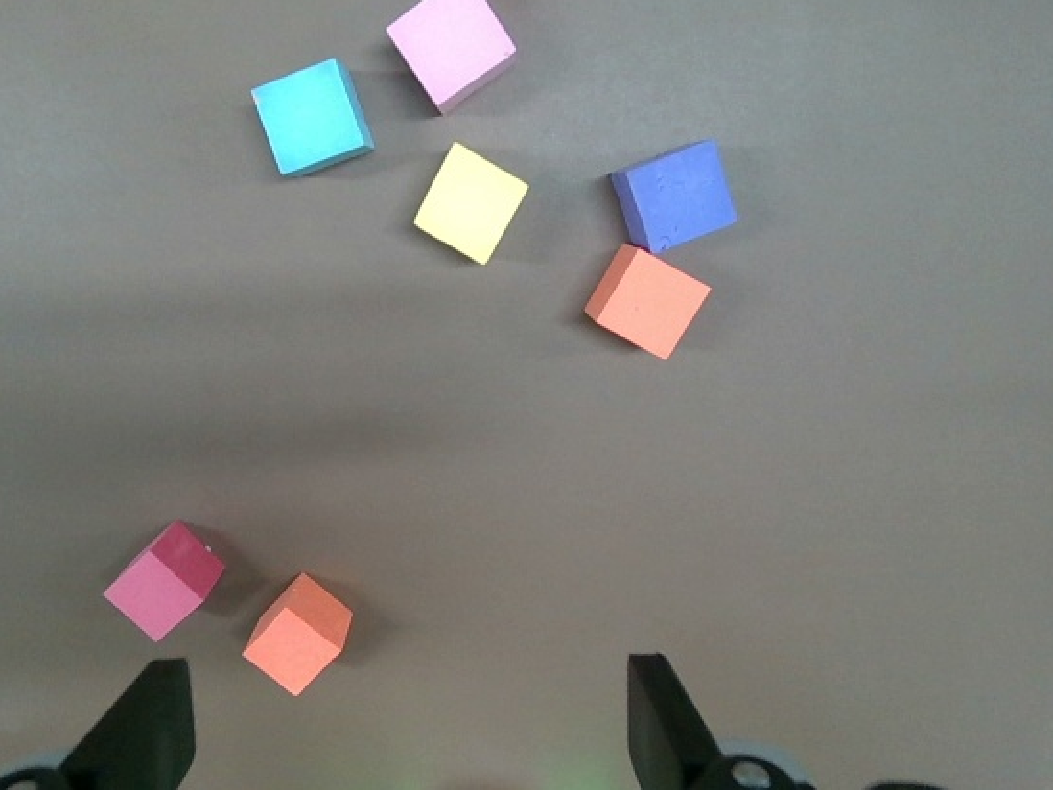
Would turning the camera to the left make the light blue block at (309, 110) drift toward the edge of the frame?
no
After a pan to centre the light blue block at (309, 110) that goes twice as far as needed, on which side of centre does the light blue block at (309, 110) end up, left or right?
right
